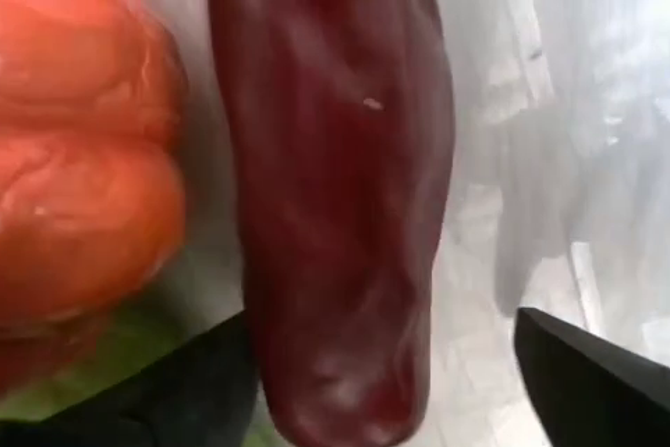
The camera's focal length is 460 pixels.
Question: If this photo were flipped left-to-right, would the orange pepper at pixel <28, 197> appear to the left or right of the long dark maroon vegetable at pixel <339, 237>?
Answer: Right

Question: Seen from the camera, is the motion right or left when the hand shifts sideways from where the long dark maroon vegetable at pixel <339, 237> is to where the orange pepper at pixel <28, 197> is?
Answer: Left

